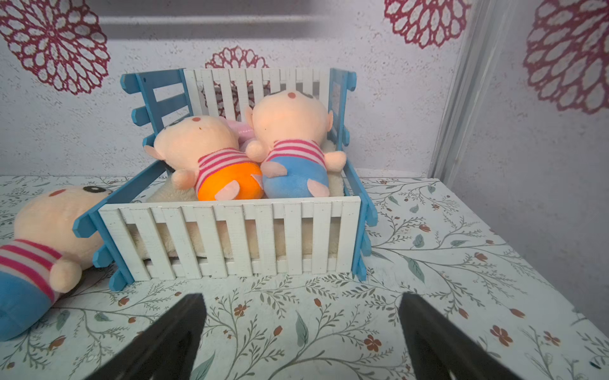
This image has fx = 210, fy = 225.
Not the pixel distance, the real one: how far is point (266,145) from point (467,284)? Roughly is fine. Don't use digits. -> Two hundred ninety-three millimetres
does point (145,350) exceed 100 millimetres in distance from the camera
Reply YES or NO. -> NO
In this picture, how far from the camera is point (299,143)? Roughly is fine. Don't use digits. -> Two hundred seventy-five millimetres
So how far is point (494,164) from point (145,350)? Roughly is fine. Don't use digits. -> Five hundred nine millimetres
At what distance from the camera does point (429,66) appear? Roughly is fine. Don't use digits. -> Four hundred thirty-one millimetres
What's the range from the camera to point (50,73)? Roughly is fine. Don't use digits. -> Four hundred fifty-eight millimetres
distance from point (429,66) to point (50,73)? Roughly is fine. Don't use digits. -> Eight hundred two millimetres
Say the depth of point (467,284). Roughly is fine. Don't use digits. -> Two hundred fifty-five millimetres
